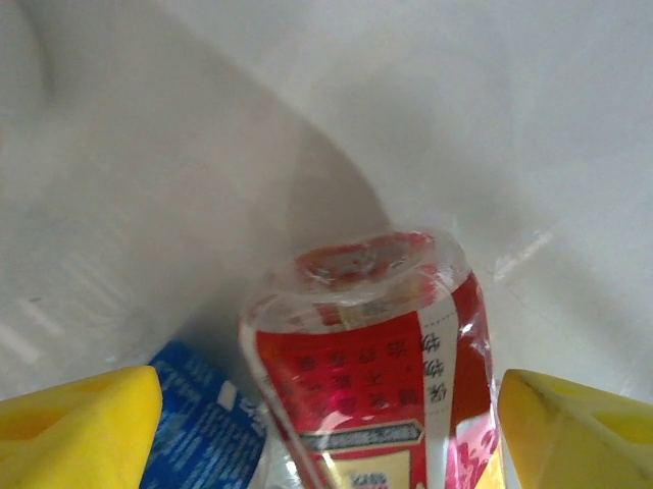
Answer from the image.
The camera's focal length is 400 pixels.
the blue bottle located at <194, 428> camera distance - 12.0 cm.
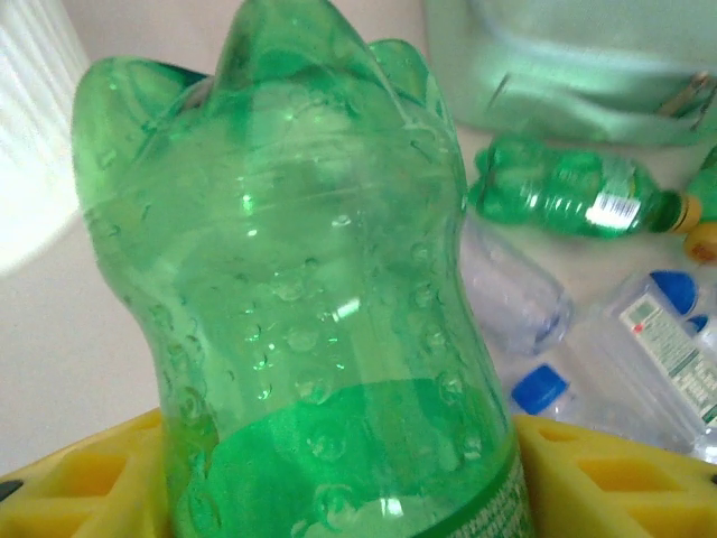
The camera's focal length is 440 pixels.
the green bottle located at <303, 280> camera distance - 7.1 cm.
